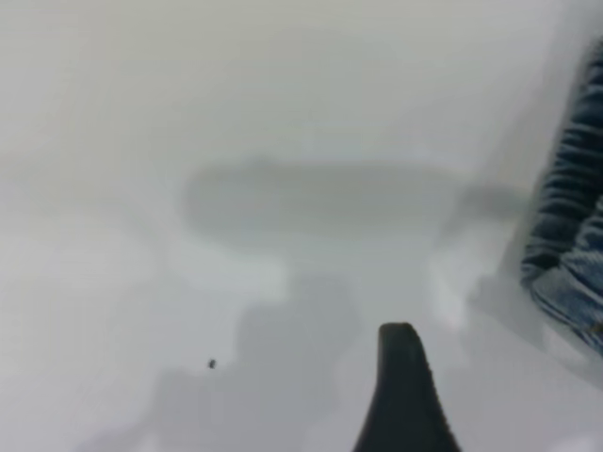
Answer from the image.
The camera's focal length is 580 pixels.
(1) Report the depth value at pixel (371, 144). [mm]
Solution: About 183mm
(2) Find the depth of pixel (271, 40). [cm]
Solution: About 18.6cm
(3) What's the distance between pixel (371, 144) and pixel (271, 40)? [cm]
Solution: About 4.6cm
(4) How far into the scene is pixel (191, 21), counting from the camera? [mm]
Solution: About 186mm
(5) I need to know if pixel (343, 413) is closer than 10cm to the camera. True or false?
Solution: False
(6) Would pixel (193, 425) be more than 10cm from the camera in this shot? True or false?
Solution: True
